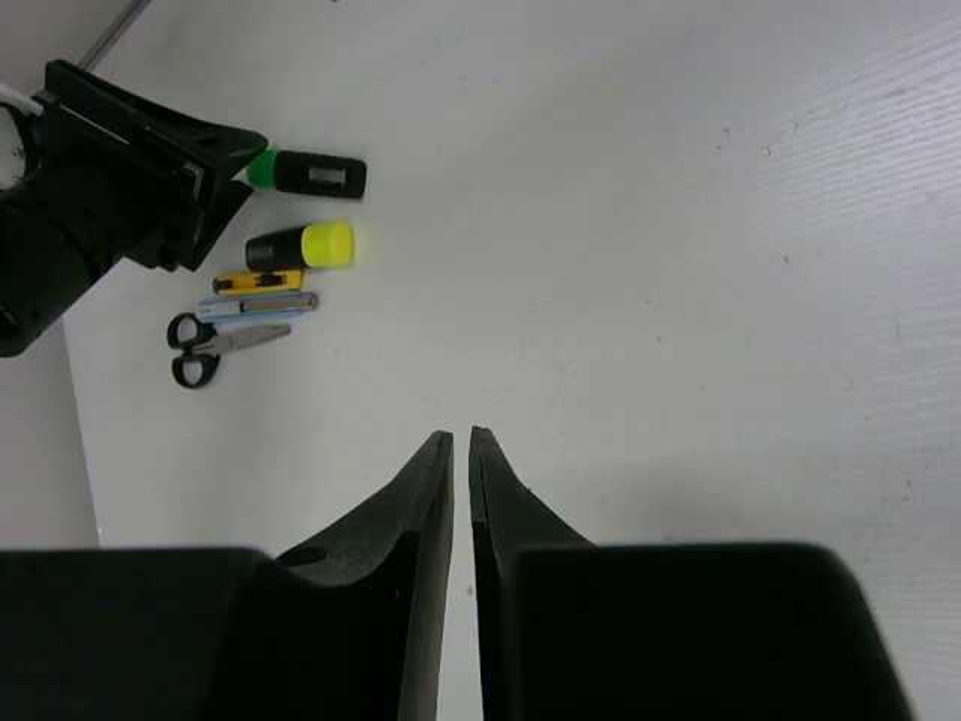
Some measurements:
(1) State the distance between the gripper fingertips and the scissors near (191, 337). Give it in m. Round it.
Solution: 0.43 m
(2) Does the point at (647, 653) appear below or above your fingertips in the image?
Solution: below
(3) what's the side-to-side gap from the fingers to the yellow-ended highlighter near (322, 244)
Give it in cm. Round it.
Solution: 9 cm to the left
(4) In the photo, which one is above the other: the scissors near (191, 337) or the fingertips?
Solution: the scissors near (191, 337)
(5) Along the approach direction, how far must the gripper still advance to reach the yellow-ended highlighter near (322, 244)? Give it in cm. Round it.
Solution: 22 cm
